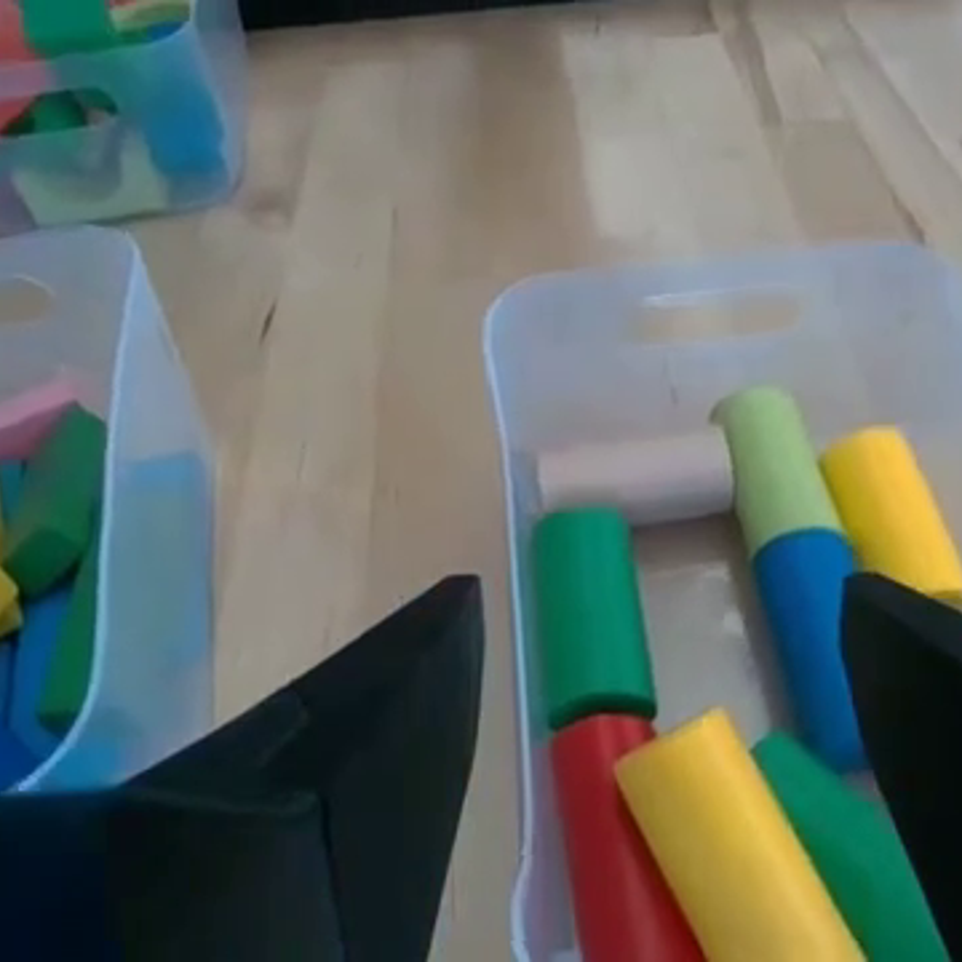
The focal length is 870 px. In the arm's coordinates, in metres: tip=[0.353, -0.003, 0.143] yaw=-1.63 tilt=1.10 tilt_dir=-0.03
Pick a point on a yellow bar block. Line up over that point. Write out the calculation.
Yellow bar block: at (762, 912)
Going straight down, the gripper lands at: (656, 910)
Error right in the picture ≈ 0.021 m
Error up in the picture ≈ -0.004 m
Picture right, in the arm's axes = (cos(yaw), sin(yaw)) = (cos(-1.63), sin(-1.63)) = (-0.059, -0.998)
Picture up, in the arm's axes = (-sin(yaw), cos(yaw)) = (0.998, -0.059)
Move = error right * picture right + error up * picture up = 0.021 * (-0.059, -0.998) + (-0.004) * (0.998, -0.059) = (-0.005, -0.021) m
New position = tip + move = (0.353, -0.003) + (-0.005, -0.021) = (0.348, -0.024) m
Length of the move = sqrt((-0.005)^2 + (-0.021)^2) = 0.022 m
Lined up already (within 0.02 m)? 0.022 >= 0.02, so no
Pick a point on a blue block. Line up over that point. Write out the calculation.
Blue block: at (803, 565)
Going straight down, the gripper lands at: (656, 910)
Error right in the picture ≈ 0.047 m
Error up in the picture ≈ 0.091 m
Picture right, in the arm's axes = (cos(yaw), sin(yaw)) = (cos(-1.63), sin(-1.63)) = (-0.059, -0.998)
Picture up, in the arm's axes = (-sin(yaw), cos(yaw)) = (0.998, -0.059)
Move = error right * picture right + error up * picture up = 0.047 * (-0.059, -0.998) + 0.091 * (0.998, -0.059) = (0.088, -0.052) m
New position = tip + move = (0.353, -0.003) + (0.088, -0.052) = (0.441, -0.055) m
Length of the move = sqrt(0.088^2 + (-0.052)^2) = 0.102 m
Lined up already (within 0.02 m)? 0.102 >= 0.02, so no
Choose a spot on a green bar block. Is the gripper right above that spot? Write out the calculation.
Green bar block: at (594, 658)
Going straight down, the gripper lands at: (656, 910)
Error right in the picture ≈ -0.013 m
Error up in the picture ≈ 0.063 m
Picture right, in the arm's axes = (cos(yaw), sin(yaw)) = (cos(-1.63), sin(-1.63)) = (-0.059, -0.998)
Picture up, in the arm's axes = (-sin(yaw), cos(yaw)) = (0.998, -0.059)
Move = error right * picture right + error up * picture up = -0.013 * (-0.059, -0.998) + 0.063 * (0.998, -0.059) = (0.064, 0.009) m
New position = tip + move = (0.353, -0.003) + (0.064, 0.009) = (0.417, 0.006) m
Length of the move = sqrt(0.064^2 + 0.009^2) = 0.065 m
Lined up (within 0.02 m)? 0.065 >= 0.02, so no
